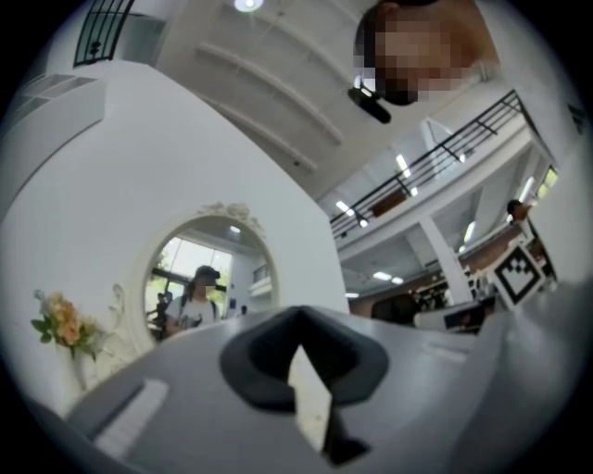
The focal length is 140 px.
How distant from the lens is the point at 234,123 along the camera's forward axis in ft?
11.15

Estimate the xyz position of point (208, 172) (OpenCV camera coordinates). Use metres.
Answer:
(-0.440, -0.317, 0.581)

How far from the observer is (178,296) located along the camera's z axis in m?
0.34

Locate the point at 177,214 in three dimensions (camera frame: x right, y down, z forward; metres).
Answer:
(-0.423, -0.080, 0.400)

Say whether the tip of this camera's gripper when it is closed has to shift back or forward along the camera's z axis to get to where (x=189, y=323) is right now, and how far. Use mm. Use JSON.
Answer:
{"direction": "forward", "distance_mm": 209}

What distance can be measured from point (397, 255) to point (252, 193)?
4.24 meters

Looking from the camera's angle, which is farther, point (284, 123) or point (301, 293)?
point (284, 123)

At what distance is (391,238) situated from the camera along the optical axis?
2.55 m

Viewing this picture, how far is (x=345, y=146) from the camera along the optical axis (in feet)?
14.02

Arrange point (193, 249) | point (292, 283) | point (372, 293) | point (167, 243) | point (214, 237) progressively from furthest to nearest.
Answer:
point (372, 293), point (292, 283), point (214, 237), point (193, 249), point (167, 243)

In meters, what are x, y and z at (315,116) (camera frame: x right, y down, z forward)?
(0.568, -3.844, 3.587)

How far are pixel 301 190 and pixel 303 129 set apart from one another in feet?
13.68

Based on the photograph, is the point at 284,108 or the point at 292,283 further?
the point at 284,108

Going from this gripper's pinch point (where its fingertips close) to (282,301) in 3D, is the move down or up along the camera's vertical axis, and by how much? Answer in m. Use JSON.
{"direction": "down", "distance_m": 0.201}

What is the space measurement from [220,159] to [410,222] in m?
3.02

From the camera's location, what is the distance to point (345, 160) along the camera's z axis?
167.57 inches

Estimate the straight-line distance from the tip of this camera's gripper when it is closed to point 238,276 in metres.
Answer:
0.48

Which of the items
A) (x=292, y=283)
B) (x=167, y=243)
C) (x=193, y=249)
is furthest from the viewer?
(x=292, y=283)

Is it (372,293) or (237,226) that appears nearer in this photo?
(237,226)

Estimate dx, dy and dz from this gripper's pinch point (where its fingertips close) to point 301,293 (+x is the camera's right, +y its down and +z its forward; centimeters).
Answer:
(1.1, 21.7, 52.3)

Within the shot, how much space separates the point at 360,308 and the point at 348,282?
6.167ft

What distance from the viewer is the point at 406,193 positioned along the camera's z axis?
255.0cm

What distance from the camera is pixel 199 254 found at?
0.45 m

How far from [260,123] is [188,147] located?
4491 mm

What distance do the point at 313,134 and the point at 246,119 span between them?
225.2cm

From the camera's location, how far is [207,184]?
1.797ft

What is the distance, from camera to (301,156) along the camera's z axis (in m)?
4.63
